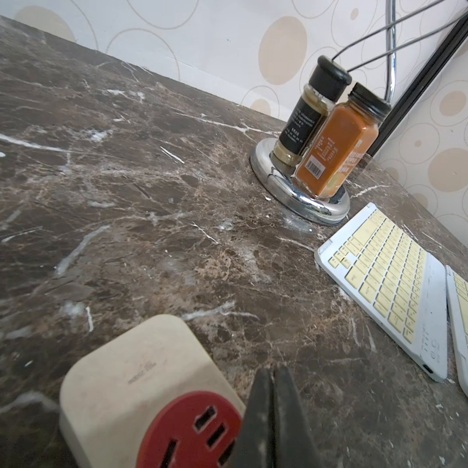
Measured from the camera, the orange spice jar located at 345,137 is 25.6 centimeters away.
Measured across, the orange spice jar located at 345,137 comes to 5.1 centimeters.
